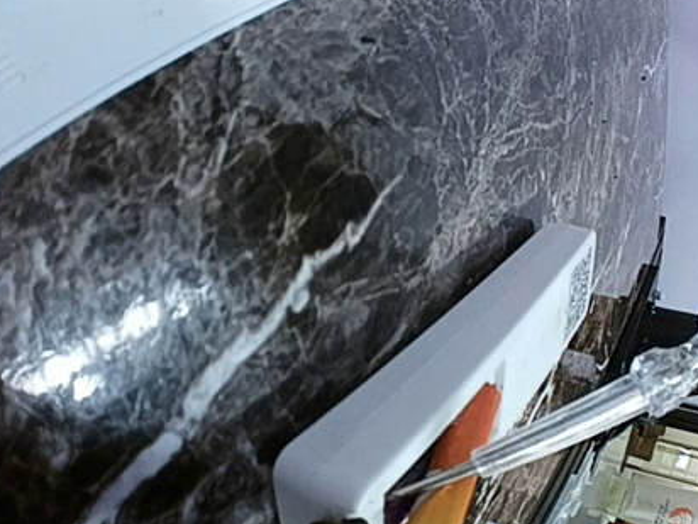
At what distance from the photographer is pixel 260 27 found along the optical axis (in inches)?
3.19

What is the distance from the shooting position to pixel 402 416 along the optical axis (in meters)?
0.106

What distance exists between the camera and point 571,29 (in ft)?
0.686

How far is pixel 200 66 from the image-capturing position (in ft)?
0.242

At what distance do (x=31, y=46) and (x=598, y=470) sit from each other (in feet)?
2.062

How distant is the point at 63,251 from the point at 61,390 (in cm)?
1.8

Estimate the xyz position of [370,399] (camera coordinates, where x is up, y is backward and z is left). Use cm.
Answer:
(-2.7, -11.1, -0.4)

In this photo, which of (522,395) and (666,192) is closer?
(522,395)

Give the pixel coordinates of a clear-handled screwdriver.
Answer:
(680, 365)

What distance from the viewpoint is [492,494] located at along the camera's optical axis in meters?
0.231

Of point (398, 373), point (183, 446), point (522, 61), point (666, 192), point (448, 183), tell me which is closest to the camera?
point (183, 446)

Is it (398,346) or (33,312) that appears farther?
(398,346)

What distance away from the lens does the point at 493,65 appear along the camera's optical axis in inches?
5.91

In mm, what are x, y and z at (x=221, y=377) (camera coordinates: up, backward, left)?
(-18, -88, 20)

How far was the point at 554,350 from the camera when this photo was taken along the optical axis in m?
0.171

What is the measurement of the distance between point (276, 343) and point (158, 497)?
0.033 meters

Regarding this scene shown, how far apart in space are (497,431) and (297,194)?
0.278 ft

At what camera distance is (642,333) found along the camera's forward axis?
51.9 cm
